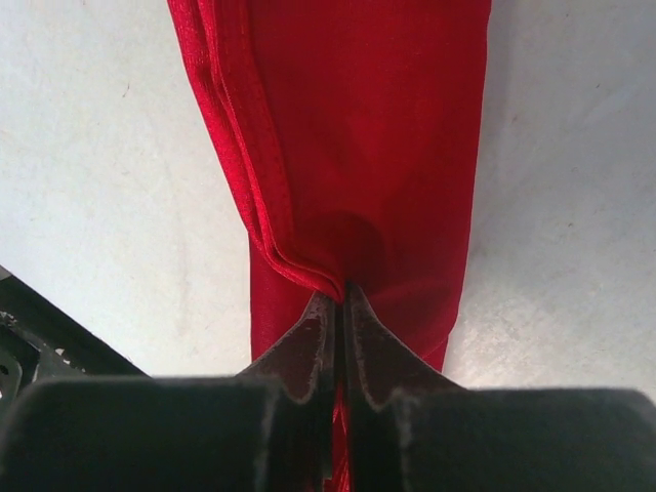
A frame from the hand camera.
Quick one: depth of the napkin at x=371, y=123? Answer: 125 millimeters from the camera.
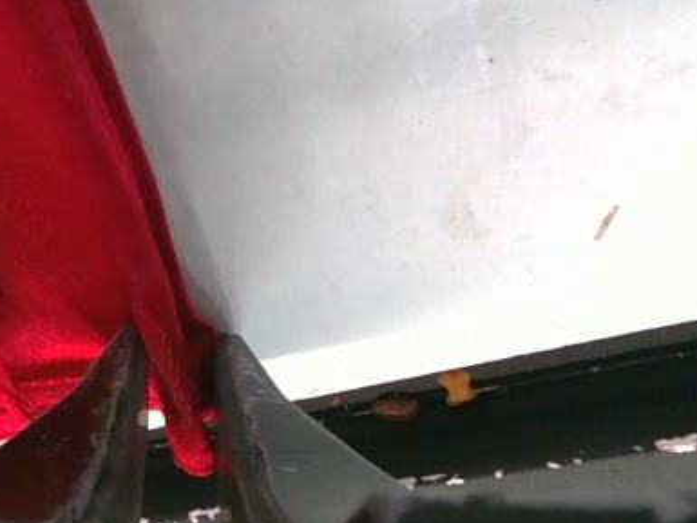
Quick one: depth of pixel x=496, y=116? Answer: 123 millimeters from the camera.
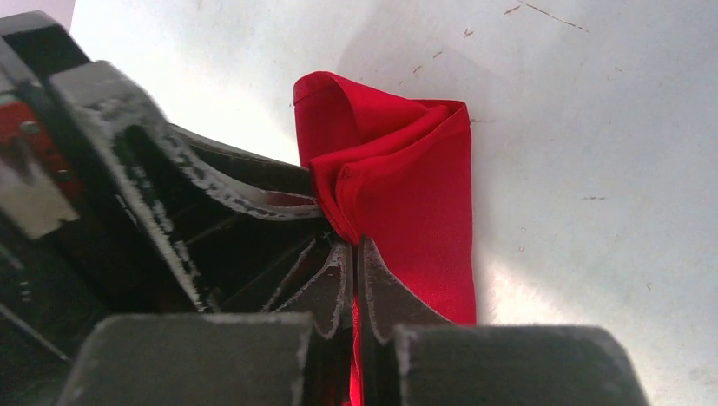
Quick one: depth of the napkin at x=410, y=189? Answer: 150 millimeters from the camera.
